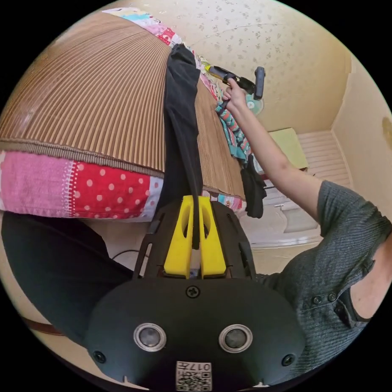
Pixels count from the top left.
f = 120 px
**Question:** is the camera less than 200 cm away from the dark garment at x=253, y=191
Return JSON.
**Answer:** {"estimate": true}

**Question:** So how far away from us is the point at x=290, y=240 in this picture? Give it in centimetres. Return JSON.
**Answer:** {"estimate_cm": 205.6}

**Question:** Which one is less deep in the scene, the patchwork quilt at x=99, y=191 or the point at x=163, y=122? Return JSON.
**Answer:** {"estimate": "patchwork quilt at x=99, y=191"}

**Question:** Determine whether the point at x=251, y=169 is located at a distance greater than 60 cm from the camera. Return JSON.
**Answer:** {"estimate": true}

